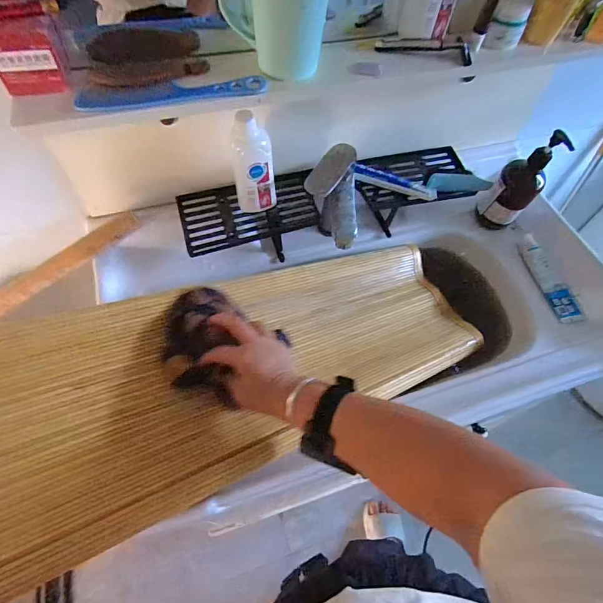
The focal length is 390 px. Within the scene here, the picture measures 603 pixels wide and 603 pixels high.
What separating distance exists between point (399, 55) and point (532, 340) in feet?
1.57

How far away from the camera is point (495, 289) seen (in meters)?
0.68

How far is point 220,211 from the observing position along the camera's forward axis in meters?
0.61

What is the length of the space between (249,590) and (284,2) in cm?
127.2

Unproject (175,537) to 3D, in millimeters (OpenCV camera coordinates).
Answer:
(-346, 645, 1061)

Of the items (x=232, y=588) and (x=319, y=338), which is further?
(x=232, y=588)

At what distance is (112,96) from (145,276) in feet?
0.92

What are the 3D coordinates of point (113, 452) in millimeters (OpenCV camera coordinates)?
(-206, 166, 424)

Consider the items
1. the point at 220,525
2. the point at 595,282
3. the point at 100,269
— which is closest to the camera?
the point at 100,269

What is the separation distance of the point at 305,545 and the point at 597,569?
1055 millimetres

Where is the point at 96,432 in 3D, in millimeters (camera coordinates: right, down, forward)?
(-227, 146, 430)

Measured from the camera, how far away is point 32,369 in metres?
0.43

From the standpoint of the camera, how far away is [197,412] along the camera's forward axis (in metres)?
0.46

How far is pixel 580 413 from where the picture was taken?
4.797 feet

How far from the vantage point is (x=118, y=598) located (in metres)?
0.99

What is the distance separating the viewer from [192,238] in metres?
0.59

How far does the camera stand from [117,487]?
407 mm

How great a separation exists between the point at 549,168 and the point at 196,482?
42.97 inches

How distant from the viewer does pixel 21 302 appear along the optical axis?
1.864 feet

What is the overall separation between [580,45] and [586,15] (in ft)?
0.14

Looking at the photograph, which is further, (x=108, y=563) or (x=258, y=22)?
(x=108, y=563)

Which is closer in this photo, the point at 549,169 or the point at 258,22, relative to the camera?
the point at 258,22

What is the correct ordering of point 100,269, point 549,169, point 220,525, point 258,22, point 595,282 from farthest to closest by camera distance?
point 549,169 > point 220,525 > point 595,282 > point 100,269 > point 258,22
